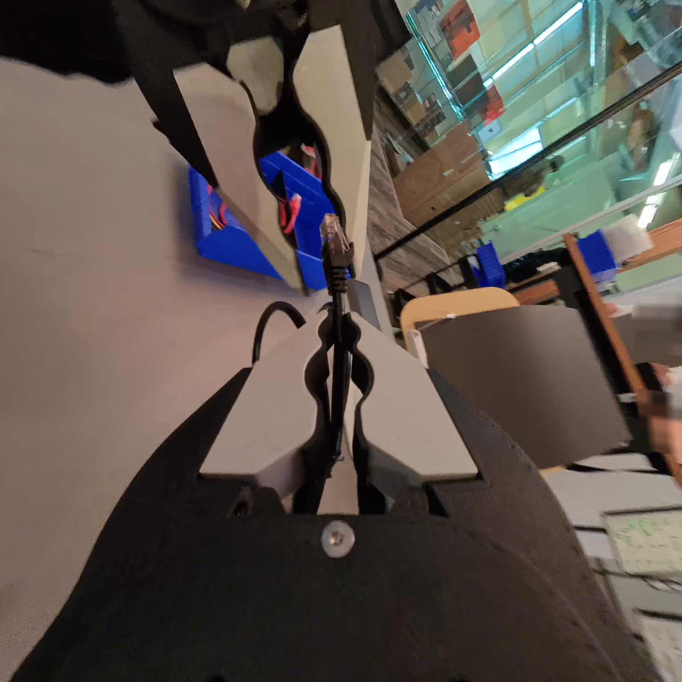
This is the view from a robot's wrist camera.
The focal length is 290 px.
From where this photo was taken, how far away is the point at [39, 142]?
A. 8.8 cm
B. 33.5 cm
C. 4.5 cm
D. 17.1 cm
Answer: B
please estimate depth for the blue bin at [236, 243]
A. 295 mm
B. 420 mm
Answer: B
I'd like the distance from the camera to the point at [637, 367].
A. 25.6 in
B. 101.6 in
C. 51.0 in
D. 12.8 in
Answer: C
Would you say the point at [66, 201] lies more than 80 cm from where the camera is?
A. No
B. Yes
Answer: A
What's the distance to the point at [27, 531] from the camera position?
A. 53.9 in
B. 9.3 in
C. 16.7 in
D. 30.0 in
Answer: B
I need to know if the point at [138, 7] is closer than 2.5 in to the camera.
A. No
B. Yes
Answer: A
